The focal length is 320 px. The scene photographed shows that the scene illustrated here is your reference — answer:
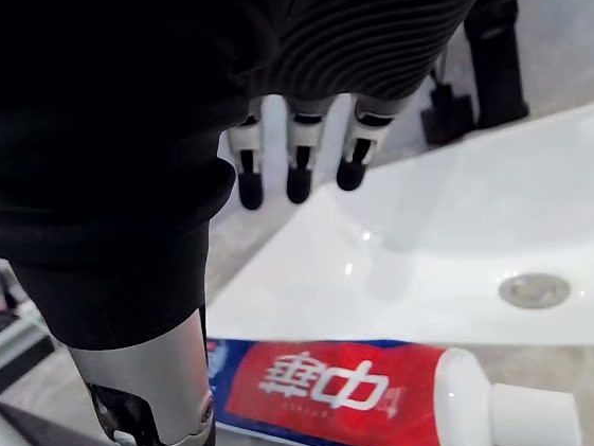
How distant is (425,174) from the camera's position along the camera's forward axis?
39.7 cm

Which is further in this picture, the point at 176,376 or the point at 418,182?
the point at 418,182

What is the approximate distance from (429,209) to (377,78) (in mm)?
364

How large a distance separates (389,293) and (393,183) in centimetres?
14.6

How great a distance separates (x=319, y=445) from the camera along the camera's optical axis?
0.124 m

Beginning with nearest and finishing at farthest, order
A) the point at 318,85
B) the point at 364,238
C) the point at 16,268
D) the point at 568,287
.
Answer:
1. the point at 16,268
2. the point at 318,85
3. the point at 568,287
4. the point at 364,238

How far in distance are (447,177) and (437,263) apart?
0.339 ft

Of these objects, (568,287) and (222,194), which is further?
(568,287)

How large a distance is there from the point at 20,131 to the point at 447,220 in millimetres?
422

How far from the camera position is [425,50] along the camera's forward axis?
2.65 inches

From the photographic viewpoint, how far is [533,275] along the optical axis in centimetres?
31.3

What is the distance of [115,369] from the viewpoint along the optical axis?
0.205ft

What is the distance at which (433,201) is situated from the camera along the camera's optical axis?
0.402m

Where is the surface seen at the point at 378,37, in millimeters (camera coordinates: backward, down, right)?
(-62, -35, 15)

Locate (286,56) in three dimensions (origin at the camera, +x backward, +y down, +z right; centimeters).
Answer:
(-6.5, -3.3, -0.2)

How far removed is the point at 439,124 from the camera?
1.439ft

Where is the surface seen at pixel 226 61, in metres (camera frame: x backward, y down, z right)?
(-0.051, -0.025, -0.011)

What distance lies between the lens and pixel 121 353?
61 millimetres

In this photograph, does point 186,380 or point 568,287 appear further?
point 568,287

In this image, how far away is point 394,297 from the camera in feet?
1.139

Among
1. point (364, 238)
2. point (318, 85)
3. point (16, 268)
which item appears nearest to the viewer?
point (16, 268)

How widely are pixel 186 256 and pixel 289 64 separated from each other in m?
0.044

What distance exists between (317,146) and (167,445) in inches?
4.70
